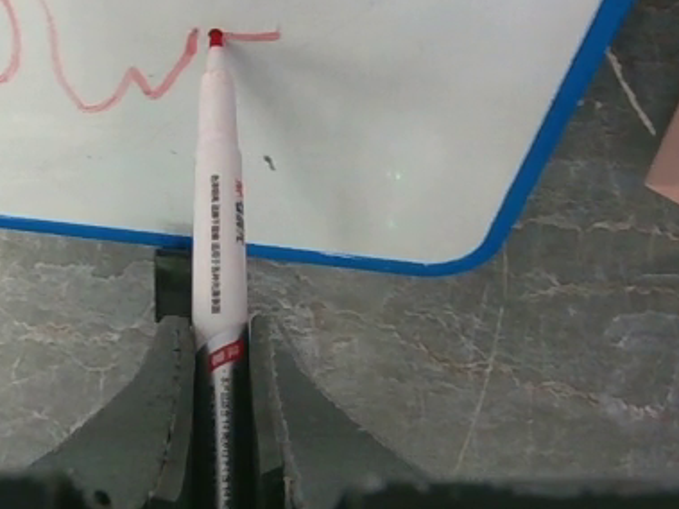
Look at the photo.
The estimated distance from the red marker @ (219, 207) to the spot at (466, 180) is three inches.
A straight line from the spot at (169, 165) to the spot at (18, 398) would be four inches long.
From the lens, the red marker @ (219, 207) is about six inches away.
Of the spot at (169, 165) and the spot at (595, 423), the shallower in depth is the spot at (169, 165).
Comparing how far the spot at (18, 398) and the spot at (466, 180) are from the camera, the farther is the spot at (18, 398).
Looking through the camera, the spot at (273, 223) is about nine inches away.
The actual distance between the spot at (106, 85) and the spot at (507, 431) is close to seven inches.
The nearer to the camera, of the spot at (507, 431) and the spot at (106, 85), is the spot at (106, 85).
